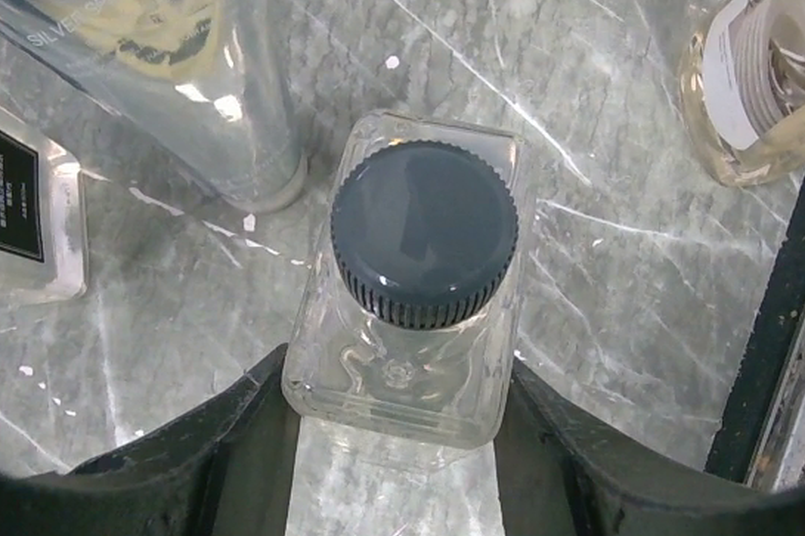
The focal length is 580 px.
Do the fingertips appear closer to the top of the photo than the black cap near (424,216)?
no
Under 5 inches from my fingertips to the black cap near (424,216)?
yes
